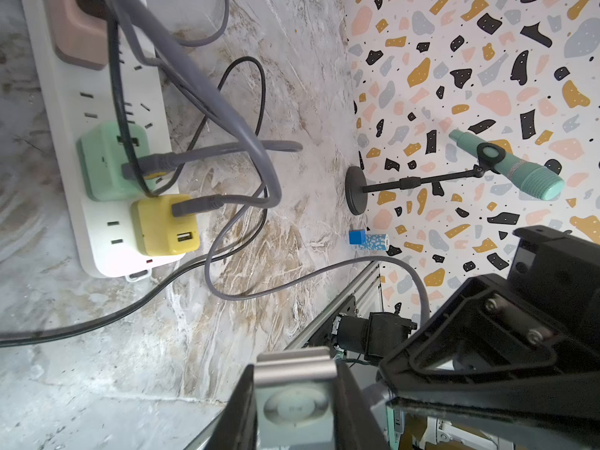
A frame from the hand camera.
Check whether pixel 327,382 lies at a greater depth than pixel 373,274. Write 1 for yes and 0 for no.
0
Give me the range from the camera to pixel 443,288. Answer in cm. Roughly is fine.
72 centimeters.
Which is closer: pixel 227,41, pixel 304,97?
Pixel 227,41.
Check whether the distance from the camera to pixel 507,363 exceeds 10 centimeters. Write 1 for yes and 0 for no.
1
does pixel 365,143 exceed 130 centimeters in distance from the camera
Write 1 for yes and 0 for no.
0
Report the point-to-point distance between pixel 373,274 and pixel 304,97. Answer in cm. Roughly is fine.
49 centimeters.
